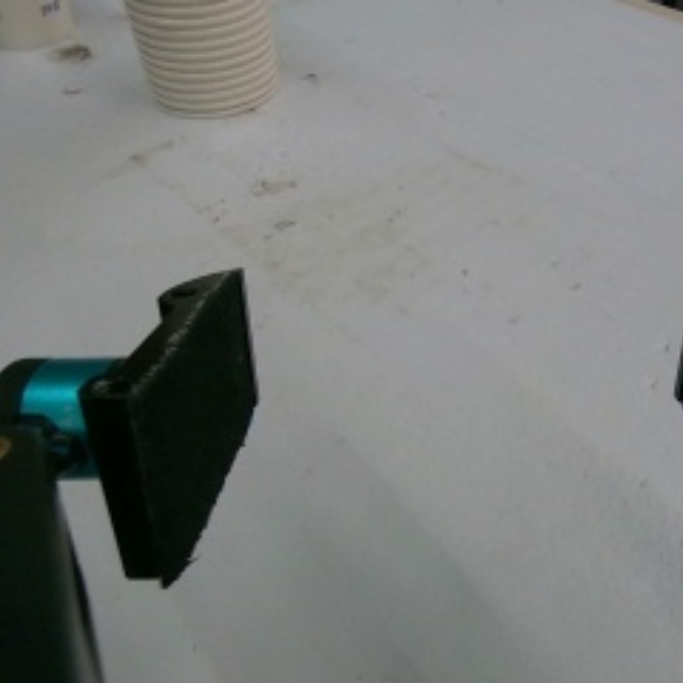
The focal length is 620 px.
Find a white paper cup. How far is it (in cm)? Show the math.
Position in the image: (206, 49)
Endpoints: (143, 58), (274, 58)
Size in the image = 274 - 143 = 131 px
Actual size ≈ 6.7 cm
Depth = focal length × actual size / size in the image = 620 × 6.7 / 131 = 31.7 cm
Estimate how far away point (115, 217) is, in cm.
27.2
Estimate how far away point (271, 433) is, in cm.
19.7
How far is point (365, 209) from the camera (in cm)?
27.8
